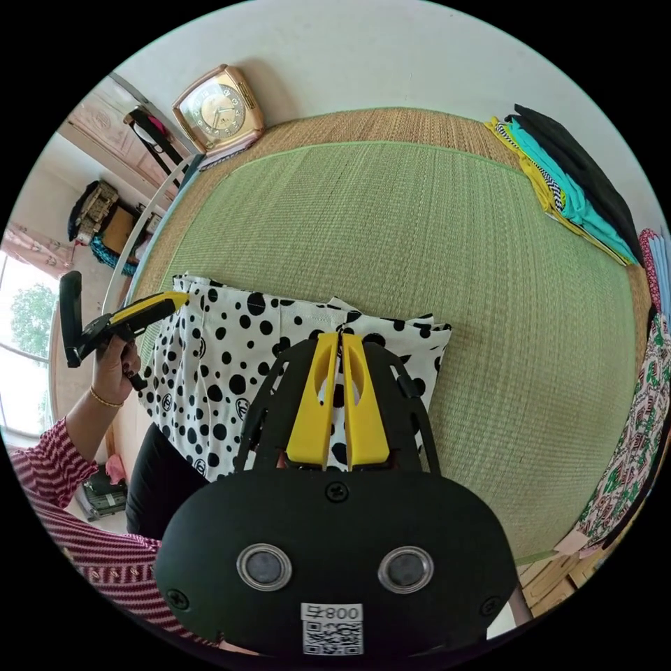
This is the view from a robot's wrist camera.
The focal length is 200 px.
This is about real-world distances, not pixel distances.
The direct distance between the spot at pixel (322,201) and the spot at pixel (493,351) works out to 274mm.
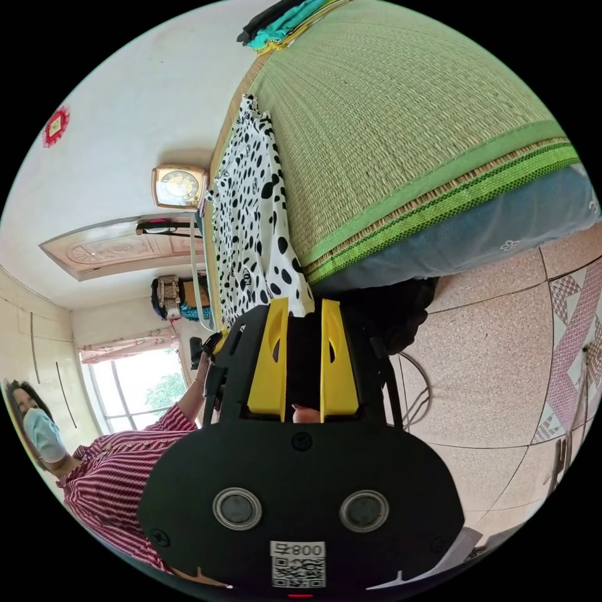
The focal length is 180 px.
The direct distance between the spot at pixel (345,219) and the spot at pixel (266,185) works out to 142mm.
